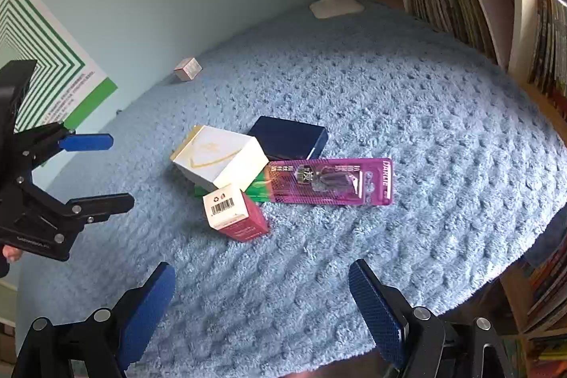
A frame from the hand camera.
For the dark blue box versus the magenta packet, closer to the camera is the magenta packet.
The Euclidean distance from the magenta packet seen at (357, 182) to the dark blue box seen at (281, 138) measures 111 millimetres.
A grasp on the magenta packet requires a jaw opening of about 45 millimetres.
